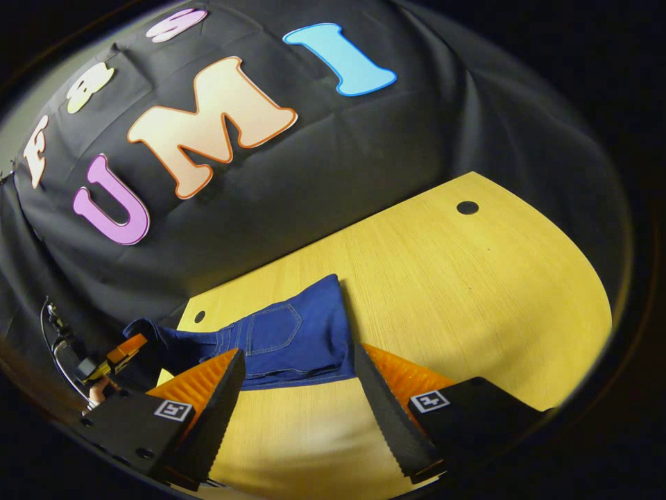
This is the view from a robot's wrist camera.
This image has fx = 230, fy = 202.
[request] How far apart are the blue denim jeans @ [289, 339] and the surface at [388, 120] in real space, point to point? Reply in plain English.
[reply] Measured in 3D, the distance from the blue denim jeans @ [289, 339] to the surface at [388, 120] is 23.3in.
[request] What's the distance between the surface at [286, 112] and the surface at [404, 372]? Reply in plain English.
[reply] The straight-line distance between the surface at [286, 112] and the surface at [404, 372] is 21.1in.
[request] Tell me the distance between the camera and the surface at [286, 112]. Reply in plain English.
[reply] The camera is separated from the surface at [286, 112] by 15.8in.
